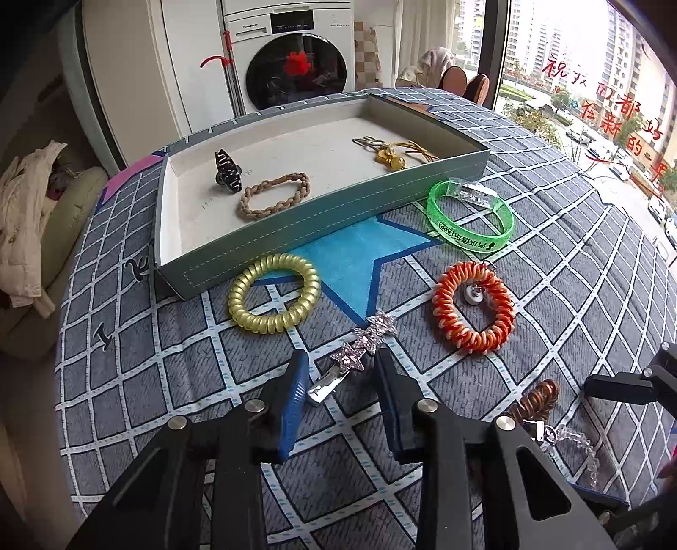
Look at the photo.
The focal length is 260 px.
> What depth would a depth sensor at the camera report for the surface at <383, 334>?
5.4 inches
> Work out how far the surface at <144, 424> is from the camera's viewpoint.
4.2 inches
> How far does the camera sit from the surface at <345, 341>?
5.4 inches
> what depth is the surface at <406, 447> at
2.6 inches
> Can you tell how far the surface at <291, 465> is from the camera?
4.0 inches
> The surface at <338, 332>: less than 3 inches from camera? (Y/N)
N
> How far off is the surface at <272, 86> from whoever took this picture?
36.4 inches
